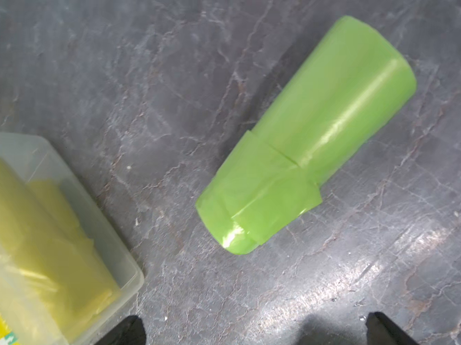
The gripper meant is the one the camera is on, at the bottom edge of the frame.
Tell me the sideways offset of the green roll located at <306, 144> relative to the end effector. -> Right by 2.6 centimetres.
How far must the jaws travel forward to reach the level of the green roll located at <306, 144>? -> 5.6 centimetres.
